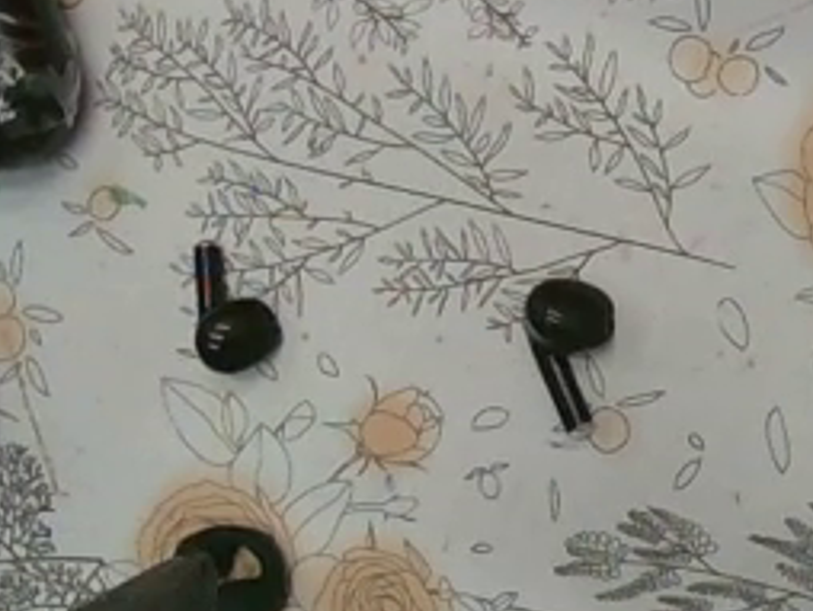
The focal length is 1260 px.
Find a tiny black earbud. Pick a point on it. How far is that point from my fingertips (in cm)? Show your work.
Where the fingertips would meet: pixel (565, 585), depth: about 14.9 cm
Tiny black earbud: pixel (571, 315), depth: about 25.2 cm
Forward = object depth - fingertip depth = 25.2 - 14.9 = 10.3 cm
Right of the fingertips: about 0.0 cm
Down from the fingertips: about -4.1 cm
Total distance = sqrt(forward^2 + right^2 + down^2) = sqrt(10.3^2 + 0.0^2 + (-4.1)^2) = 11.1 cm
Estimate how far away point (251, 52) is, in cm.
28.2
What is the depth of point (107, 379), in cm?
29.3
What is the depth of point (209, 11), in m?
0.285
